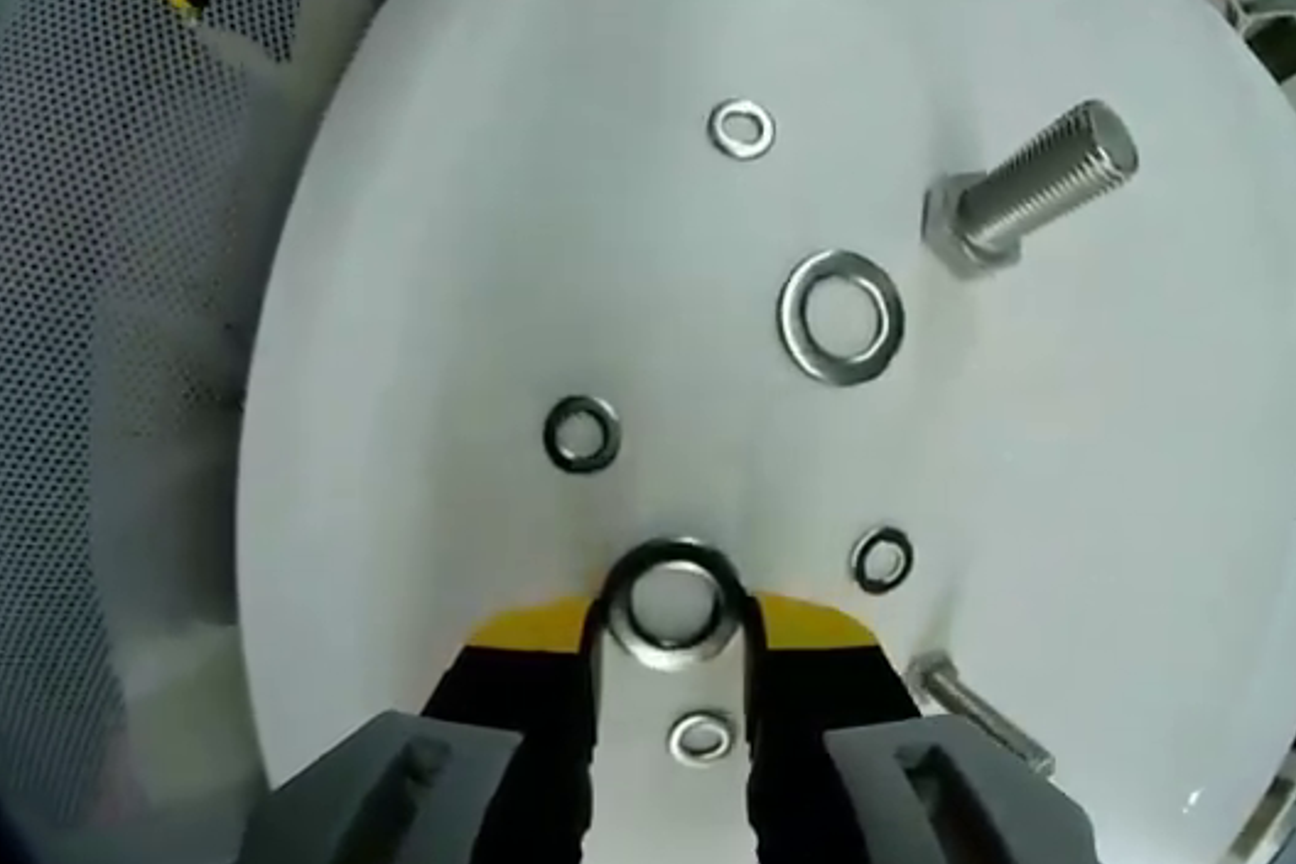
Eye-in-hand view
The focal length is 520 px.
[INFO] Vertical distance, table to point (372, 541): 0 inches
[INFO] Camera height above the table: 5 inches
